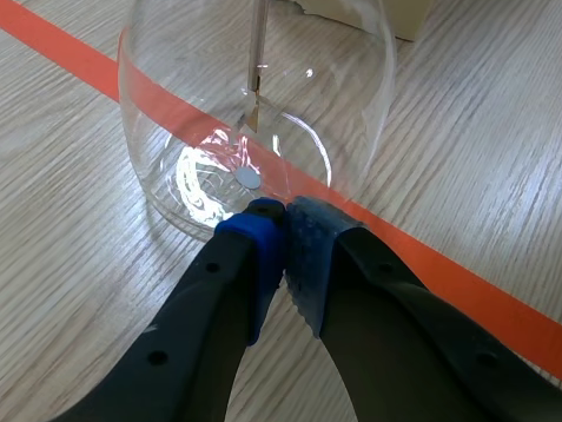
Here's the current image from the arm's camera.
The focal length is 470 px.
* **sensor-to-surface at x=509, y=333 distance:** 0.18m
* **the surface at x=58, y=94 observed depth:** 0.22m
* **the surface at x=372, y=376 observed depth:** 0.09m
